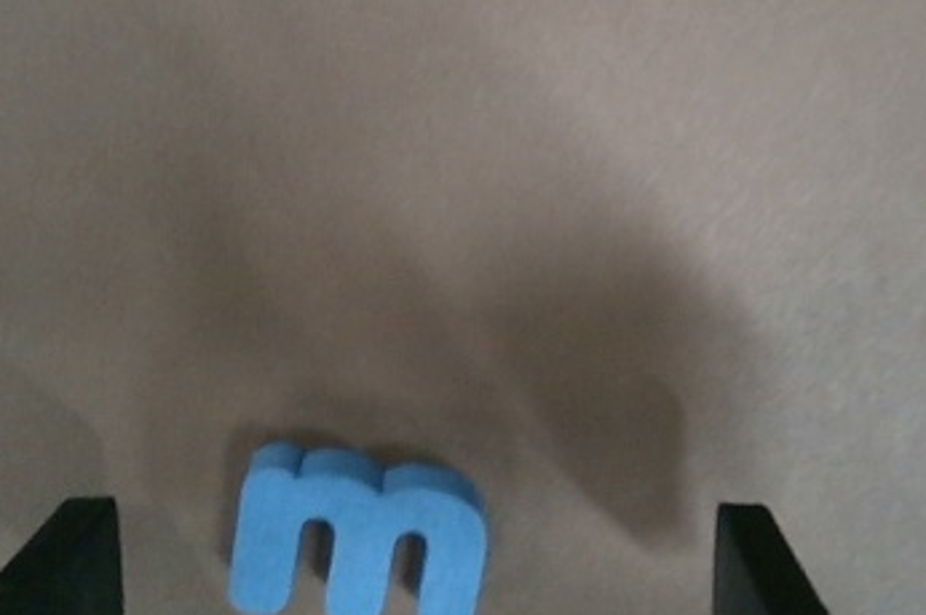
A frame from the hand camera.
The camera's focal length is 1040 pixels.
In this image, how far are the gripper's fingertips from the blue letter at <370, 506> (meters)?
0.024 m away.

